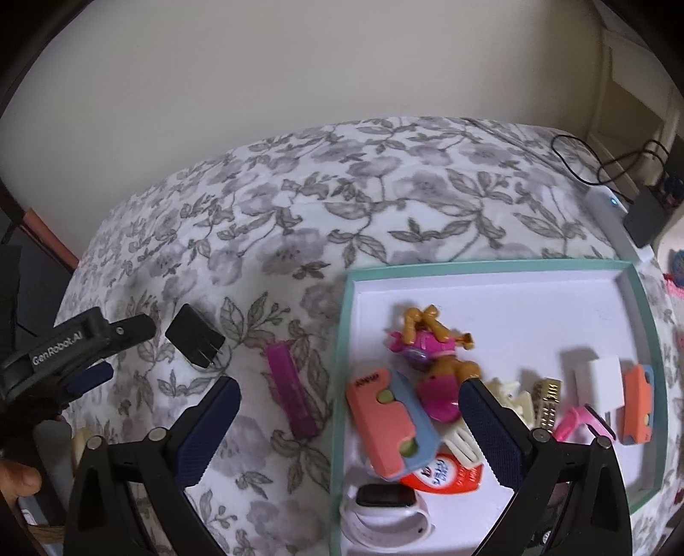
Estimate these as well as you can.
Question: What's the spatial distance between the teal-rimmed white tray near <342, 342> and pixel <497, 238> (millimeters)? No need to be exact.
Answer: ~180 mm

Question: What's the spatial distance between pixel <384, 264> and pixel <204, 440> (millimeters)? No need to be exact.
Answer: ~200 mm

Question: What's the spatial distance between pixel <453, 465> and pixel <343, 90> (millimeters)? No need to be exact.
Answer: ~515 mm

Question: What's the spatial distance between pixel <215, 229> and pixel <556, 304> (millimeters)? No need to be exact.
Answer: ~403 mm

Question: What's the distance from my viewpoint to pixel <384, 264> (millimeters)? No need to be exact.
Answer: ~235 mm

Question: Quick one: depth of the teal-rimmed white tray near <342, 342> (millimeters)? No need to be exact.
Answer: ~181 mm

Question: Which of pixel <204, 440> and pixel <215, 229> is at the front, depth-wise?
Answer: Pixel <204, 440>

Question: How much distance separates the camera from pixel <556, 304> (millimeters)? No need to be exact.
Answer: ~177 mm

